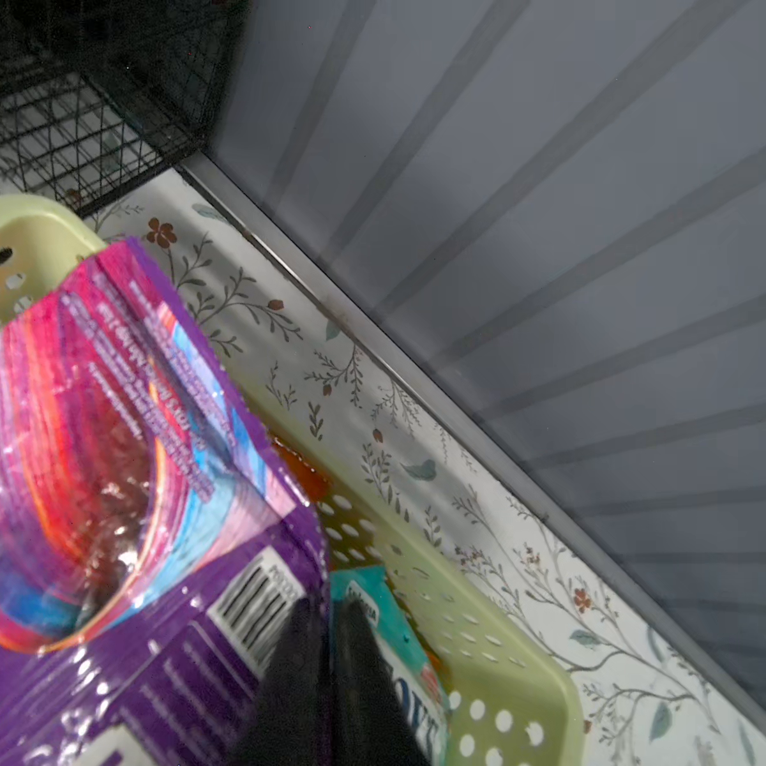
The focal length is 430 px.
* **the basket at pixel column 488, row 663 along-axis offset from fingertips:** 2.9 inches
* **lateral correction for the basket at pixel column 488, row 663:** right
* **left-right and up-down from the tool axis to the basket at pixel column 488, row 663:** 3.1 inches right and 5.2 inches down
